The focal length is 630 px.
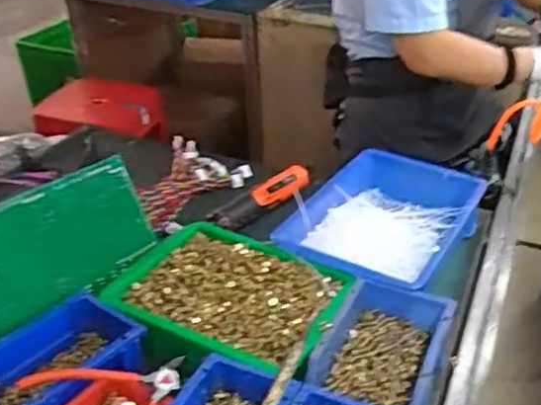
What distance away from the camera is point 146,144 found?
4.053ft

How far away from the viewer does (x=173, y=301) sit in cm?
75.5

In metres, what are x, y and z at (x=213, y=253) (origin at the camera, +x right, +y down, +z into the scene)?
(-0.067, 0.064, 0.805)

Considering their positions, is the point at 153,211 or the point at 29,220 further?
the point at 153,211

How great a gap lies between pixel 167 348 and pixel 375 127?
2.474ft

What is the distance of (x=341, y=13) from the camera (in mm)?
1202

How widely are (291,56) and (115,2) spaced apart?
65.6 cm

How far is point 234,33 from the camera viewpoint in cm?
260.2

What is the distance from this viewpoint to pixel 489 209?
989mm

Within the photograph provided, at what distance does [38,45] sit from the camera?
2636 millimetres

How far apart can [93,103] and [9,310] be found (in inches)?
57.82

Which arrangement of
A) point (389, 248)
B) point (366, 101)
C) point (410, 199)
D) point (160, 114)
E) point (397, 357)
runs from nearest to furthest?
point (397, 357), point (389, 248), point (410, 199), point (366, 101), point (160, 114)

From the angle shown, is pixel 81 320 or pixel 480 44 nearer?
pixel 81 320

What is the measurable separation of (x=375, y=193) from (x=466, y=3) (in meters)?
0.375

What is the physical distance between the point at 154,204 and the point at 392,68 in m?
0.497

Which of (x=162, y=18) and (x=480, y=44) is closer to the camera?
(x=480, y=44)

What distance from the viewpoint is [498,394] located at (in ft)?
2.308

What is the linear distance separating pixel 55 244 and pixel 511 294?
1.931 ft

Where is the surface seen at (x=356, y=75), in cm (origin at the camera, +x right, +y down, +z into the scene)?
(17.4, -25.1, 123.4)

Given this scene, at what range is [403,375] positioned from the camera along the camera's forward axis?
65.5cm

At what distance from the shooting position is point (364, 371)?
26.21 inches

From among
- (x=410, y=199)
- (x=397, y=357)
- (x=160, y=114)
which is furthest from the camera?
(x=160, y=114)

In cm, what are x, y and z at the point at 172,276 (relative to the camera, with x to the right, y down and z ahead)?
(-11.2, 8.9, 78.2)
